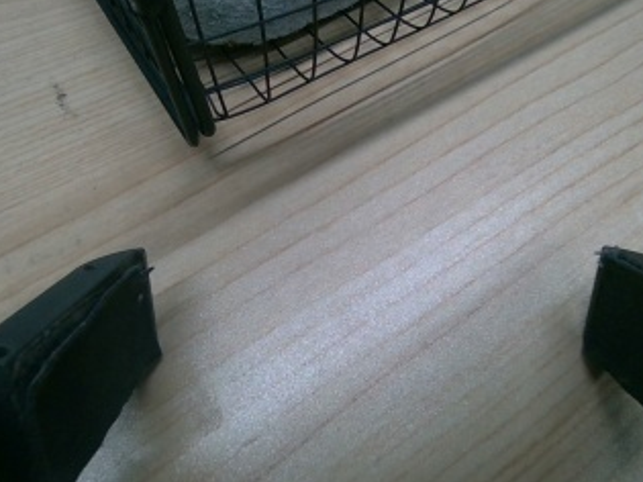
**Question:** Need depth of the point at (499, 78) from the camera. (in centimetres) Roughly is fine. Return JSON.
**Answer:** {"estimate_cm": 14}

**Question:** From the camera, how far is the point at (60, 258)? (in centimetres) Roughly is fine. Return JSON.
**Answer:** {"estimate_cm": 11}

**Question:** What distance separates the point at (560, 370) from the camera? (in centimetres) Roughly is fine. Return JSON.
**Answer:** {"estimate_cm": 10}

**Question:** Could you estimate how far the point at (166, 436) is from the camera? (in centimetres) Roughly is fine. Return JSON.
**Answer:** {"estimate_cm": 9}

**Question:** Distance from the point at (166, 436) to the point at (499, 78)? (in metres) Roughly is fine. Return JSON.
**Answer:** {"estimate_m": 0.13}

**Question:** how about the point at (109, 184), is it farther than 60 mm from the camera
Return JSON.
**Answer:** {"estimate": true}

